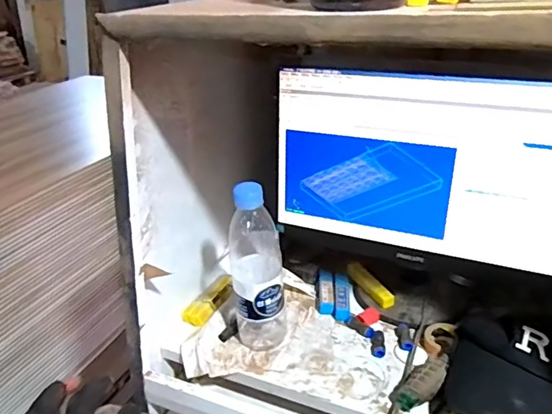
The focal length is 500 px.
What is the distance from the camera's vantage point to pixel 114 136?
507mm

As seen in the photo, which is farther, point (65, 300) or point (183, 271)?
point (65, 300)

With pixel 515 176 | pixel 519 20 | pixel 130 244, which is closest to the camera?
pixel 519 20

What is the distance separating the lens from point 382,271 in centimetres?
80.2

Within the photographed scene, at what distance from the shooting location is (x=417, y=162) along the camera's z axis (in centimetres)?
64.3

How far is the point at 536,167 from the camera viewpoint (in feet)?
1.931

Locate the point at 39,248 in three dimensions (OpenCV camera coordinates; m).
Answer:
(-0.794, 0.139, 1.662)

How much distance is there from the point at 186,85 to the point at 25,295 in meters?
1.307

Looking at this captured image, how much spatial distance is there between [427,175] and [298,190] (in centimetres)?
19.1

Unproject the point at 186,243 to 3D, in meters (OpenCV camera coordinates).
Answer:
(-0.127, 0.051, 0.701)

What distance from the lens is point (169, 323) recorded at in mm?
681

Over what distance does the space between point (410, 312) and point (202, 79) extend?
0.423 m

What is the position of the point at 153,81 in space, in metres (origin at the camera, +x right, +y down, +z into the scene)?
(-0.139, -0.143, 0.565)

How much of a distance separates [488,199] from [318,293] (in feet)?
0.886

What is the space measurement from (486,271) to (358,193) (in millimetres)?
228

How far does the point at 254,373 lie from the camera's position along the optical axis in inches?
23.83

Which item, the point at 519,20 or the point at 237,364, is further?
the point at 237,364

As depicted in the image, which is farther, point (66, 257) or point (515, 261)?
point (66, 257)

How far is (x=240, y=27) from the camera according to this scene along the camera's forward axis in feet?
1.373

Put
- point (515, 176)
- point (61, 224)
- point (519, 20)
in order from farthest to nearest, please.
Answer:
point (61, 224), point (515, 176), point (519, 20)

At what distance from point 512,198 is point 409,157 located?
133mm

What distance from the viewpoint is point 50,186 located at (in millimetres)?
1704

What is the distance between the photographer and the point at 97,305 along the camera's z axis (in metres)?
1.856
